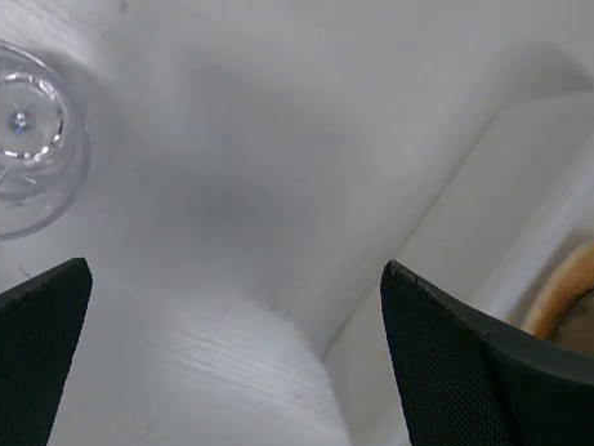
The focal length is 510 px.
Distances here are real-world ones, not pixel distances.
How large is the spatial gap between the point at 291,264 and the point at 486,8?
22.1 cm

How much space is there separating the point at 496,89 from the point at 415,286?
29.7 centimetres

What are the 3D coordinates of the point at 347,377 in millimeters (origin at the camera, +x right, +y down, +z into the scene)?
(32, 100, 337)

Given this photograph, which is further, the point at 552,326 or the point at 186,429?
the point at 552,326

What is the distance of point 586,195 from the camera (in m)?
0.253

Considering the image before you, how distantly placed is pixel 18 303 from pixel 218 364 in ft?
0.911

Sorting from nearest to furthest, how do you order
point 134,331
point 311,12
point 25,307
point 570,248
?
point 25,307, point 311,12, point 134,331, point 570,248

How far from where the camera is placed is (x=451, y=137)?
0.372 metres

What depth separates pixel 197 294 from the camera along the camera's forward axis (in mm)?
343

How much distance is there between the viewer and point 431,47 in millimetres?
347

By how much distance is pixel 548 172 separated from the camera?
0.275 metres

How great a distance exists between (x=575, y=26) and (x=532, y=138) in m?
0.131

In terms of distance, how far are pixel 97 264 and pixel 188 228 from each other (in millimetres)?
63

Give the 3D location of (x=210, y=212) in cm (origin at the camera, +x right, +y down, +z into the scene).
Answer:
(-5.7, -0.7, 32.9)

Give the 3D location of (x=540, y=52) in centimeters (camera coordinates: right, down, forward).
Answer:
(17.5, -12.4, 37.7)

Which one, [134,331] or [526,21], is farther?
[526,21]

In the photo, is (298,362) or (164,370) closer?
(164,370)

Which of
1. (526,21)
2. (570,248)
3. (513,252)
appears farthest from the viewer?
(570,248)

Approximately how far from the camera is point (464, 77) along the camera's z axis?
0.362 metres

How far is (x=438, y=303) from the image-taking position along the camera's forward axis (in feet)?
0.364

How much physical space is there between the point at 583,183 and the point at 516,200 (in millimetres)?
40

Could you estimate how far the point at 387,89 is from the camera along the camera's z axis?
345 mm

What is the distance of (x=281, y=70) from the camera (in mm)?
317
